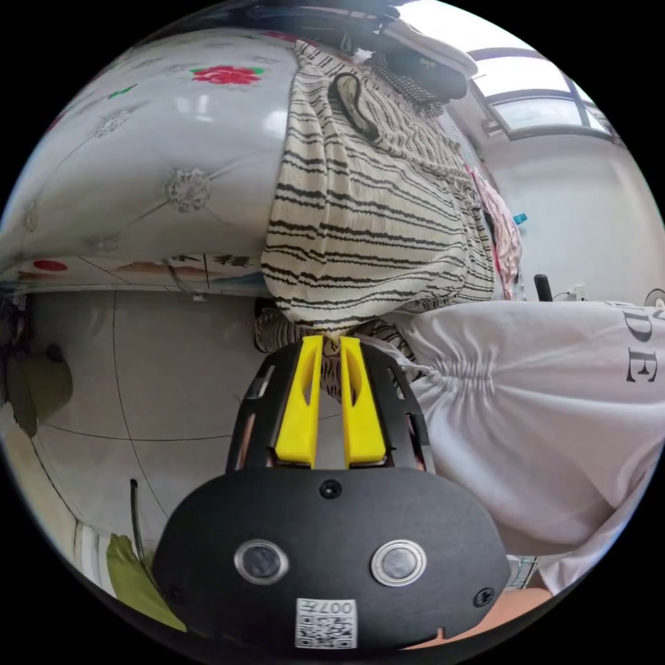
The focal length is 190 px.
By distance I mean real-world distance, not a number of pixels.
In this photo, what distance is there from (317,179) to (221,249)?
0.375ft

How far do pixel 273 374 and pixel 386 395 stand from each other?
53 mm

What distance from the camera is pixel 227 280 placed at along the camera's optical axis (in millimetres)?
317

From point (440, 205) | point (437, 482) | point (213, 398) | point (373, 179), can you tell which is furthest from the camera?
point (213, 398)

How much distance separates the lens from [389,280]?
0.204 meters

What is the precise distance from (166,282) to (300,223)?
333 mm

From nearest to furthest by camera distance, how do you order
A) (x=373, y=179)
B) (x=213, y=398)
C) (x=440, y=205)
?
(x=373, y=179)
(x=440, y=205)
(x=213, y=398)

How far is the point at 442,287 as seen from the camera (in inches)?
10.22

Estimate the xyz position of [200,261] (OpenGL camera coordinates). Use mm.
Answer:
(-174, 99, -208)

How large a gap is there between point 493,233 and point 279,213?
70.1 centimetres

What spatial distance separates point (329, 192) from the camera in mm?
122

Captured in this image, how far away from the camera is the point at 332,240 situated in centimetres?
14.8

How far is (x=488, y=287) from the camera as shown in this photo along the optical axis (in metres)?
0.366

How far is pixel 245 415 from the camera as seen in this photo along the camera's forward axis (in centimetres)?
7.1

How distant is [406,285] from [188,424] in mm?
866

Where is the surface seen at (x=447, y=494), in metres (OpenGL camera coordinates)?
(0.035, -0.048, -0.042)

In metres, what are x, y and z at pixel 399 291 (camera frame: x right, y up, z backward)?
(0.073, 0.052, -0.209)

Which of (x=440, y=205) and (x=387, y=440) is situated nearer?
(x=387, y=440)

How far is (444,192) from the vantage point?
0.766ft

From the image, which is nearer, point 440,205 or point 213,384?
point 440,205

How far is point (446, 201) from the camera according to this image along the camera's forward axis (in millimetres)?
234

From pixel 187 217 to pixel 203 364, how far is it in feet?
2.253
